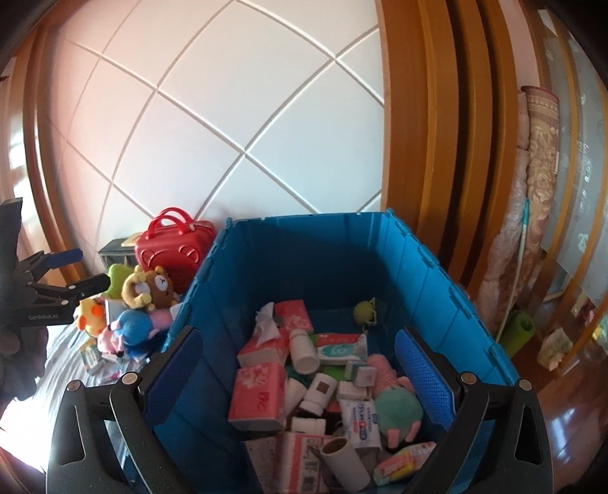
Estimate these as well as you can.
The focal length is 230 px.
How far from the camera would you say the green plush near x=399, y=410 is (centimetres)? 30.5 centimetres
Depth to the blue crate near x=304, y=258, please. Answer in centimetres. 60.0 centimetres
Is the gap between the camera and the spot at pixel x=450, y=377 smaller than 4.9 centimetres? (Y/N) N
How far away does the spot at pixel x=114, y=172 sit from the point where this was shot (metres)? 0.675 metres
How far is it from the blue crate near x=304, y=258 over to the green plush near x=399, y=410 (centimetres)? 41.8 centimetres
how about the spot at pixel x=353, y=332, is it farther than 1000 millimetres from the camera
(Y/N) N
